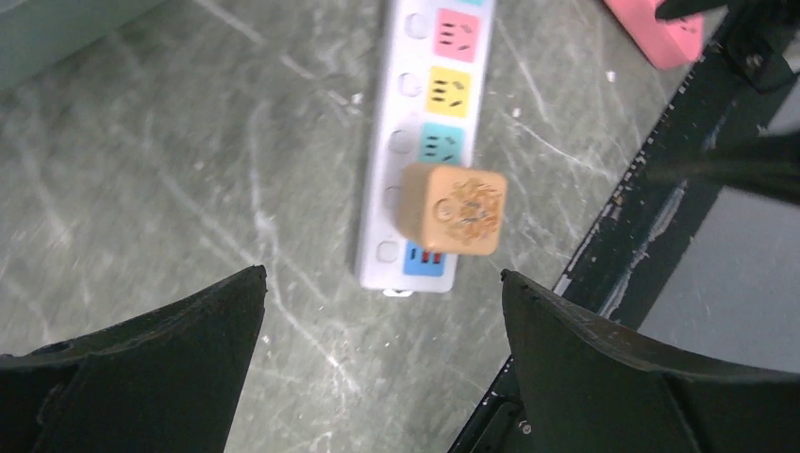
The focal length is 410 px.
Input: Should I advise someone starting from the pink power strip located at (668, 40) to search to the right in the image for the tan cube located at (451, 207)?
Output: no
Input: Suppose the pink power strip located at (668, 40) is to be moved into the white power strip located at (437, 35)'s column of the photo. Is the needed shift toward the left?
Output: yes
